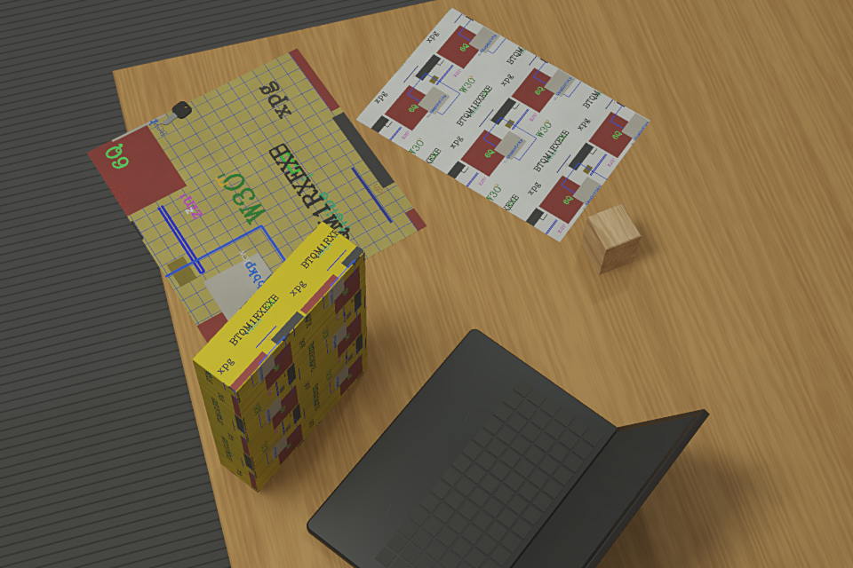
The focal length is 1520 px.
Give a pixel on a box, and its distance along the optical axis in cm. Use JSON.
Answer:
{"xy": [286, 356], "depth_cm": 145.3}

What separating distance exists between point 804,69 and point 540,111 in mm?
344

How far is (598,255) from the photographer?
1749 mm

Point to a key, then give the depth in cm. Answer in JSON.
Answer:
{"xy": [179, 112], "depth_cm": 185.8}

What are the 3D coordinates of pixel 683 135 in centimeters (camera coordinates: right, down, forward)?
(31.7, -18.3, 186.6)

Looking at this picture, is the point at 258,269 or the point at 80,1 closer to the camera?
the point at 258,269

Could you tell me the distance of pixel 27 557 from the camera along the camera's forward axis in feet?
7.36

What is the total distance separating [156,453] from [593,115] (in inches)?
35.30

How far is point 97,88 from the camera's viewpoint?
262.5 centimetres

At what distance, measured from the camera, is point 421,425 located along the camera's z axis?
1.67 metres

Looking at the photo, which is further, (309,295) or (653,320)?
(653,320)

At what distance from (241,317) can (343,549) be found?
0.32 meters

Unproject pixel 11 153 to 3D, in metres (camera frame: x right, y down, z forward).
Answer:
(-0.702, -0.220, 2.560)

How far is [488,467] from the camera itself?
5.409 feet

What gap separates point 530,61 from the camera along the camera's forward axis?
6.267 feet

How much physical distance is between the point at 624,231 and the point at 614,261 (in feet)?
0.15

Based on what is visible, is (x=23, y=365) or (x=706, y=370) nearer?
(x=706, y=370)

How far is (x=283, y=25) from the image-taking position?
269.6cm

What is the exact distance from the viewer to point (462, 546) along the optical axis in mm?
1607
